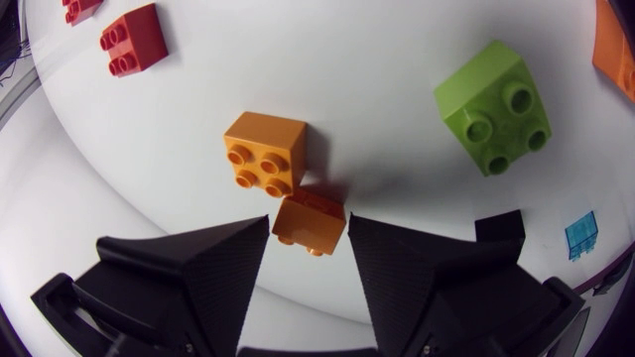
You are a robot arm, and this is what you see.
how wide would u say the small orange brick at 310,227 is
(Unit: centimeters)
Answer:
About 3.8cm
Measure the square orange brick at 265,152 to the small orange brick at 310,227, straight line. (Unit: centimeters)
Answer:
About 5.6cm
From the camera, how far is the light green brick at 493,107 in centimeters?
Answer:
About 4.4cm
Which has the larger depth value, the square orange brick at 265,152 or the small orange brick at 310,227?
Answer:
The small orange brick
